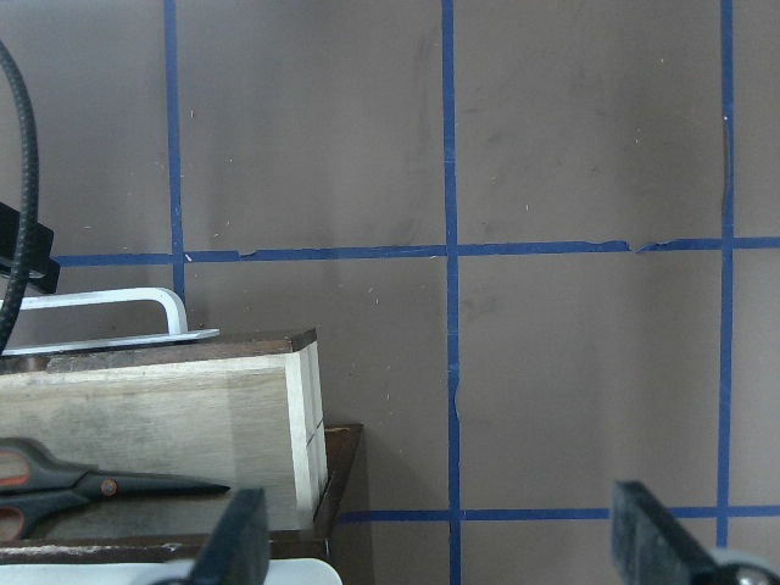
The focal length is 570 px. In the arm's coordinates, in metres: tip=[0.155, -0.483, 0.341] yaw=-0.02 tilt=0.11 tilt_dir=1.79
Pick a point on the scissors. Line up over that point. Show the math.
Scissors: at (42, 486)
Spot straight below the gripper: (420, 361)
Error right in the picture ≈ -0.264 m
Error up in the picture ≈ -0.069 m
Picture right, in the arm's axes = (cos(yaw), sin(yaw)) = (cos(-0.02), sin(-0.02)) = (1.000, -0.020)
Picture up, in the arm's axes = (-sin(yaw), cos(yaw)) = (0.020, 1.000)
Move = error right · picture right + error up · picture up = -0.264 · (1.000, -0.020) + (-0.069) · (0.020, 1.000) = (-0.265, -0.064) m
Target = tip + move = (0.155, -0.483) + (-0.265, -0.064) = (-0.110, -0.547) m
Distance to move = √((-0.265)² + (-0.064)²) = 0.273 m
Lined up to begin with (within 0.02 m)? 0.273 ≥ 0.02, so no
